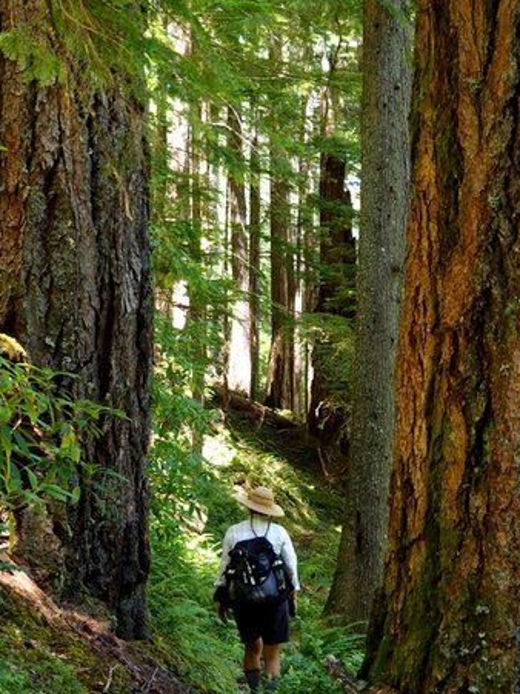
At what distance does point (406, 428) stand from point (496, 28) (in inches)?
69.1

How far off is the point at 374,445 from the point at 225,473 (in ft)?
21.5

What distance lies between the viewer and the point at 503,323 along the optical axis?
391 cm

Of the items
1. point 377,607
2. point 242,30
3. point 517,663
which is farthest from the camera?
point 242,30

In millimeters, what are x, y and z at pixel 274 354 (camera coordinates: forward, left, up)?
(22295, -340, -179)

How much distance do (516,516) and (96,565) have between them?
3.50 meters

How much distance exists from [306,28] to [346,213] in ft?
22.5

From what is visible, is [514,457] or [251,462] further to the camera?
[251,462]

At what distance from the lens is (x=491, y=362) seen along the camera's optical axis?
394 cm

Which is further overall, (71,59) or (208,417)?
(208,417)

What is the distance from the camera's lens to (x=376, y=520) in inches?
416

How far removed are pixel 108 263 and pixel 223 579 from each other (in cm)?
258

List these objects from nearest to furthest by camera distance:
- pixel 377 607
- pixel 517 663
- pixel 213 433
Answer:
pixel 517 663, pixel 377 607, pixel 213 433

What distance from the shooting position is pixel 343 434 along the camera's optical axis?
19.6m

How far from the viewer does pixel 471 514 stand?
3951 millimetres

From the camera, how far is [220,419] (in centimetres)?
1841

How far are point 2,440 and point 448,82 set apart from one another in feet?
7.89

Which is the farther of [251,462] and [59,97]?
[251,462]

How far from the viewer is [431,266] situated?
4.23m

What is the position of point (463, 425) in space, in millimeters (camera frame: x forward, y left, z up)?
(4013, -852, -328)

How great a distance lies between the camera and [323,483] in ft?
61.6

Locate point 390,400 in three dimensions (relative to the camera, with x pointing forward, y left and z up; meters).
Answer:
(10.74, -1.45, -0.60)

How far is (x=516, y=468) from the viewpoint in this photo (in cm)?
384
